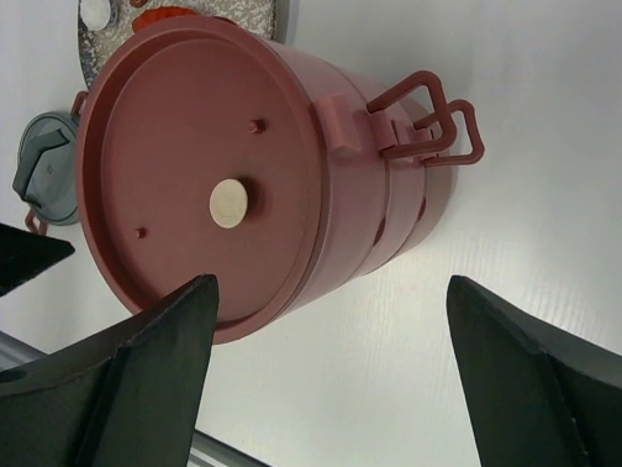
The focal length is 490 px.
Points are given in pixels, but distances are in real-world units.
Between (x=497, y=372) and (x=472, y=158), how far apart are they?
19.5 cm

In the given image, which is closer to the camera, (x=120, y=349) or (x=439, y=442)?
(x=120, y=349)

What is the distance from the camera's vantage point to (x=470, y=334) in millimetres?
124

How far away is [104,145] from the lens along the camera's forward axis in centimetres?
25.3

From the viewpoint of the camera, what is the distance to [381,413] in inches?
17.57

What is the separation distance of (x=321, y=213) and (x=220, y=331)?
2.88 inches

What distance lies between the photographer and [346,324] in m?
0.453

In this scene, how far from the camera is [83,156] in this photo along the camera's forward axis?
0.813ft

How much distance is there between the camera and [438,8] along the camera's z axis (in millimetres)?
374

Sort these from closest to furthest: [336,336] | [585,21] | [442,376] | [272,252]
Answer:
[272,252] → [585,21] → [442,376] → [336,336]

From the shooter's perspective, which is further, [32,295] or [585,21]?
[32,295]

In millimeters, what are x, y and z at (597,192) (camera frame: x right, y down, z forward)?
(206, -30, 334)

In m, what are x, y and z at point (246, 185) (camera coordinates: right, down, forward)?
(-0.028, -0.021, 0.210)

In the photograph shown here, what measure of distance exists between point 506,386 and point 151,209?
0.193 m

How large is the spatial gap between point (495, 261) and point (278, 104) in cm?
25.3

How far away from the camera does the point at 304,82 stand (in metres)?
0.190

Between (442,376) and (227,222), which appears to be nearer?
(227,222)

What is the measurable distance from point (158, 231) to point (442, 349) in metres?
0.270

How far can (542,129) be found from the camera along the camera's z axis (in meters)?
0.347

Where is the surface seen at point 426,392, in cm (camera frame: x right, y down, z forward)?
(10.1, 13.9, 42.1)

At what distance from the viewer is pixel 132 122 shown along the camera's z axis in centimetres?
24.2

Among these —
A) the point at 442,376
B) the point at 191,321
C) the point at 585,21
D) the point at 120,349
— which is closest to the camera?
the point at 120,349

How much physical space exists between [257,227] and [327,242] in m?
0.034
